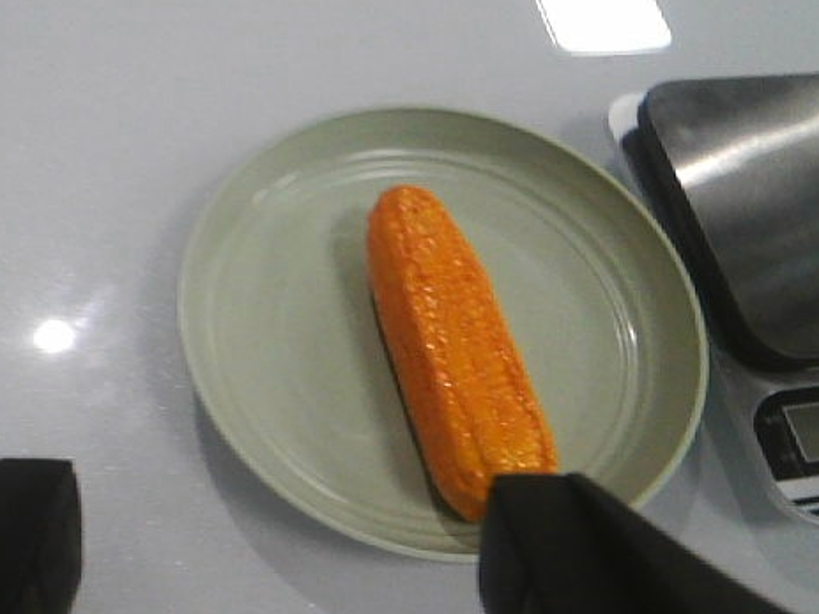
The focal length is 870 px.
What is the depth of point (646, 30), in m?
0.455
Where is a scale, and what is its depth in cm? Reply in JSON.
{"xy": [742, 161], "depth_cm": 36.0}
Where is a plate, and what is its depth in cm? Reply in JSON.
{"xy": [285, 360], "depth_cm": 32.9}
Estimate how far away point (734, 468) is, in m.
0.333
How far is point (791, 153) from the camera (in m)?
0.366
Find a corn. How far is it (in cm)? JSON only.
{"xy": [474, 413], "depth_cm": 28.5}
